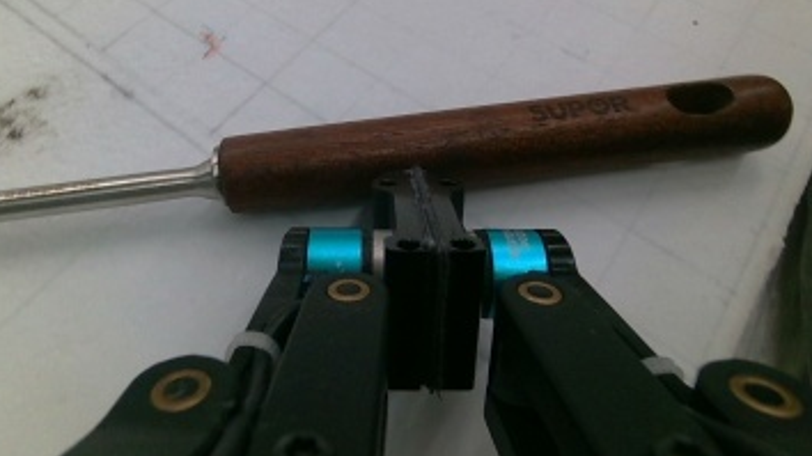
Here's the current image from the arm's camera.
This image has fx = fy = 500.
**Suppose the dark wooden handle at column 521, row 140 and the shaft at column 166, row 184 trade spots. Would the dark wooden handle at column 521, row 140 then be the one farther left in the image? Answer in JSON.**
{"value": "yes"}

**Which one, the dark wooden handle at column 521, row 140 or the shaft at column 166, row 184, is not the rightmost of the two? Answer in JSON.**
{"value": "the shaft"}

